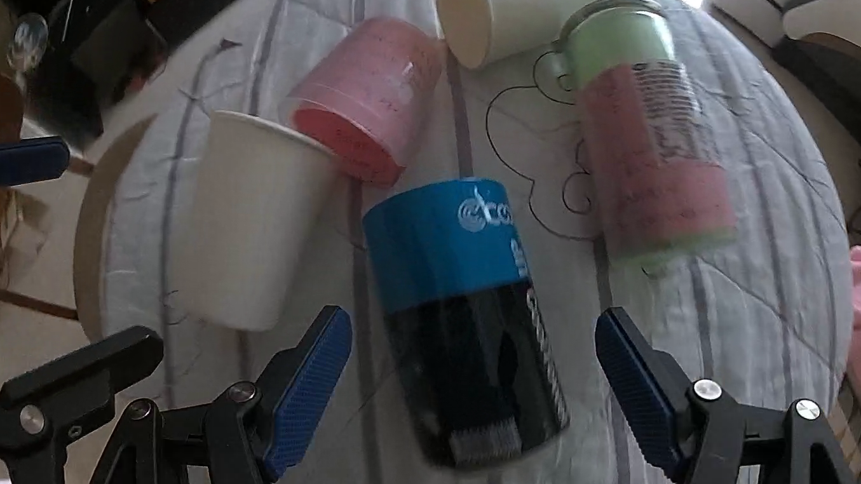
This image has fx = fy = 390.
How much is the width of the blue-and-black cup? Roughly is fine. around 6cm
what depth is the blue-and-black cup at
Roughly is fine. around 13cm
